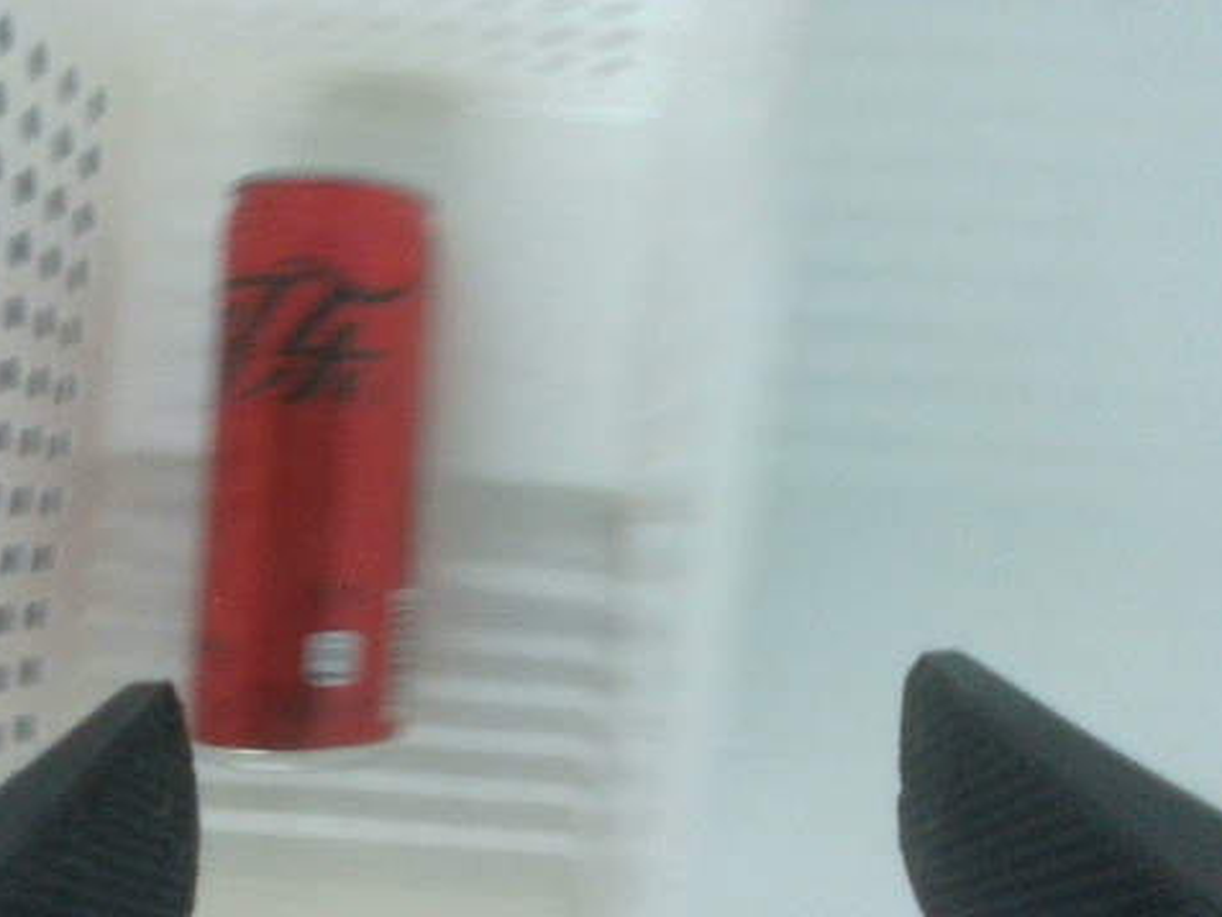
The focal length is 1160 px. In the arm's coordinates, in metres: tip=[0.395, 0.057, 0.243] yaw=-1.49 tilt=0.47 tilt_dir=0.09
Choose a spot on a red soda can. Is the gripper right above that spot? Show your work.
Red soda can: at (326, 290)
Going straight down, the gripper lands at: (549, 641)
Offset right in the picture ≈ -0.048 m
Offset up in the picture ≈ 0.084 m
Picture right, in the arm's axes = (cos(yaw), sin(yaw)) = (cos(-1.49), sin(-1.49)) = (0.081, -0.997)
Picture up, in the arm's axes = (-sin(yaw), cos(yaw)) = (0.997, 0.081)
Move = offset right · picture right + offset up · picture up = -0.048 · (0.081, -0.997) + 0.084 · (0.997, 0.081) = (0.080, 0.055) m
Goal = tip + move = (0.395, 0.057) + (0.080, 0.055) = (0.475, 0.112) m
Distance to move = √(0.080² + 0.055²) = 0.097 m
Lined up (within 0.02 m)? 0.097 ≥ 0.02, so no
